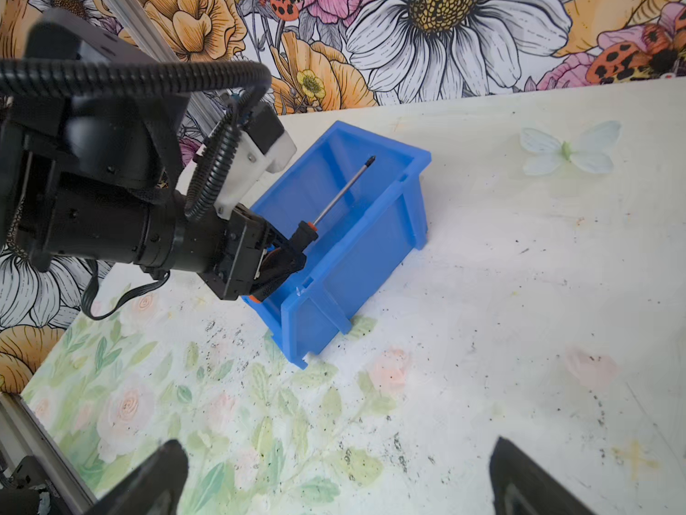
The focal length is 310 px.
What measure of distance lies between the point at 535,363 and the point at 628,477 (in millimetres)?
92

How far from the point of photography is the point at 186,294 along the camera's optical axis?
52.3cm

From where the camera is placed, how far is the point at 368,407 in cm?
31.7

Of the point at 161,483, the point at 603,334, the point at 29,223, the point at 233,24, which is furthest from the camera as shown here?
the point at 233,24

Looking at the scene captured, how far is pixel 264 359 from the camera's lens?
0.395m

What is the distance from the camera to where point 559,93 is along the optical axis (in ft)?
1.465

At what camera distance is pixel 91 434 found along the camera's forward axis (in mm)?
438

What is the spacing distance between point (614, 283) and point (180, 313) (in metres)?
0.569

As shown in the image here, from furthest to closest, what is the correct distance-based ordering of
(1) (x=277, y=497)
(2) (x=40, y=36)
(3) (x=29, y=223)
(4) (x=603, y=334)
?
1. (1) (x=277, y=497)
2. (4) (x=603, y=334)
3. (3) (x=29, y=223)
4. (2) (x=40, y=36)

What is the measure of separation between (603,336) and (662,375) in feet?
0.146

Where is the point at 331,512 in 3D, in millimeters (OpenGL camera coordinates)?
(-12, -227, -278)

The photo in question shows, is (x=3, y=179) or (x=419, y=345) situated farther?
(x=419, y=345)

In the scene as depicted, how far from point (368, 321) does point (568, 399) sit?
0.200 m

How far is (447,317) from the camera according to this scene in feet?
1.107

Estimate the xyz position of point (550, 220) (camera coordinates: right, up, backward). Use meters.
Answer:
(0.232, 0.036, -0.354)

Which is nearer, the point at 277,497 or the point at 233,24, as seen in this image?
the point at 277,497

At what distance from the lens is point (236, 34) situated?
2.084ft

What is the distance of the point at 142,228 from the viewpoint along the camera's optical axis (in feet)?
0.674

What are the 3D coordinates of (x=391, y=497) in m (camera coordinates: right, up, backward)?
(0.044, -0.205, -0.268)

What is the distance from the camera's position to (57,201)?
0.170 meters

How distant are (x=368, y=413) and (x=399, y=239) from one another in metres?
0.183

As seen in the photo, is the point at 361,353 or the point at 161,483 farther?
the point at 361,353

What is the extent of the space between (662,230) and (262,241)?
380mm
